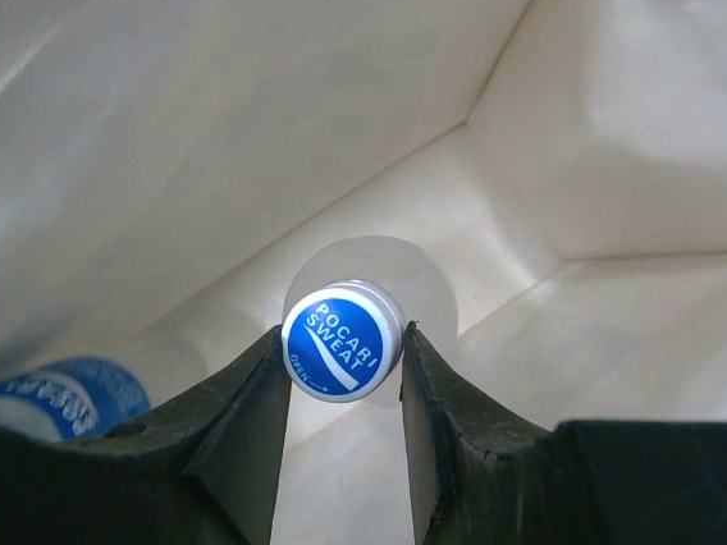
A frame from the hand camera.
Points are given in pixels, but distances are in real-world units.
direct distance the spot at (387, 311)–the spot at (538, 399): 11.8 centimeters
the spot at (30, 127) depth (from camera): 11.4 centimeters
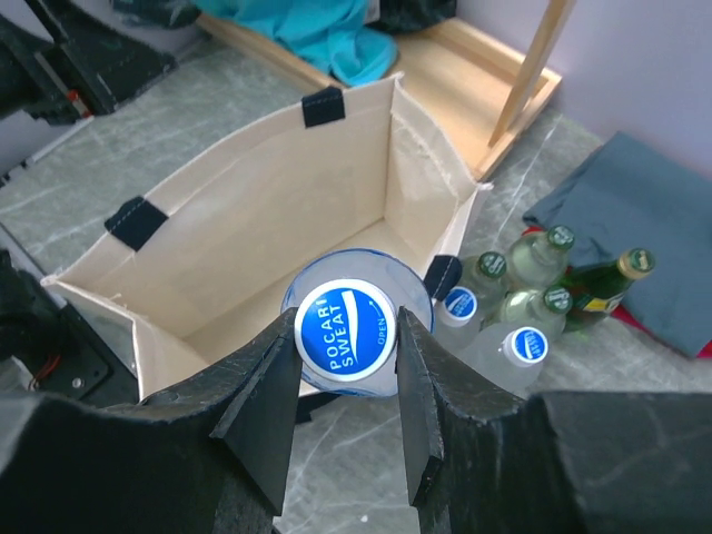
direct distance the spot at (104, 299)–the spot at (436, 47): 64.9 centimeters
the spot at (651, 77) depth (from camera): 56.7 centimeters
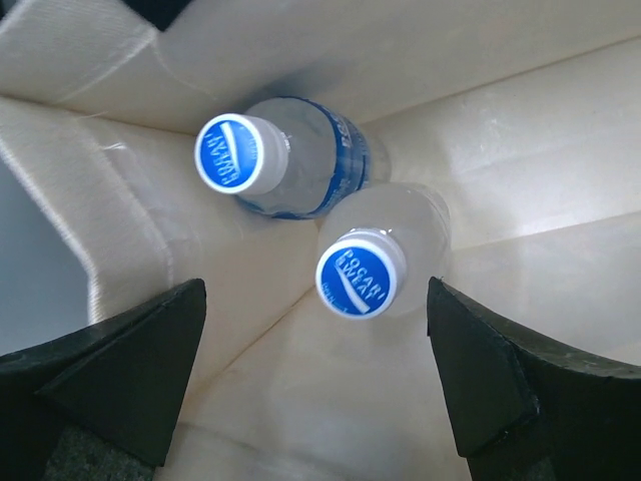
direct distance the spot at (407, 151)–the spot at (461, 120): 4.8 centimeters
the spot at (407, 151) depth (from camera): 32.5 centimeters
